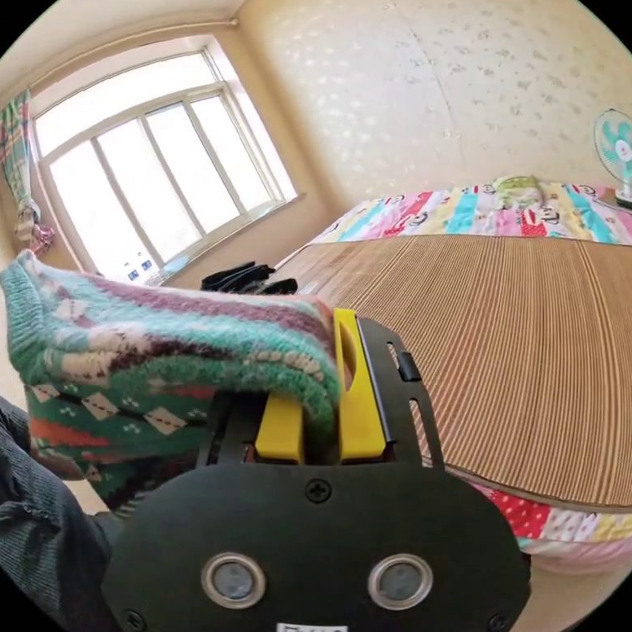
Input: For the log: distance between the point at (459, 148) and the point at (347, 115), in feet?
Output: 3.0 ft.
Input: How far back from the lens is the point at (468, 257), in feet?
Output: 2.2 ft.
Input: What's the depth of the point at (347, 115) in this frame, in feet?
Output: 4.5 ft.
